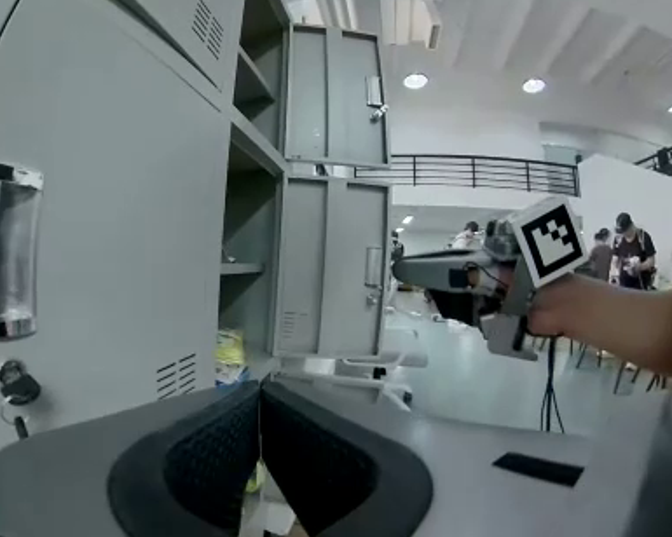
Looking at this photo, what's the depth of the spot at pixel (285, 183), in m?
0.573 m

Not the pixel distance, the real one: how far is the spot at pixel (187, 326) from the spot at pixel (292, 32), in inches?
30.8 in

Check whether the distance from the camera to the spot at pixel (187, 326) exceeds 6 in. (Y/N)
Y

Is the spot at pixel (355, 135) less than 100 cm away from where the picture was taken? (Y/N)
Y

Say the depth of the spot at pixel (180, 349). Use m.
0.256 m

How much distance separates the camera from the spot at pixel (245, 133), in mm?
369 mm

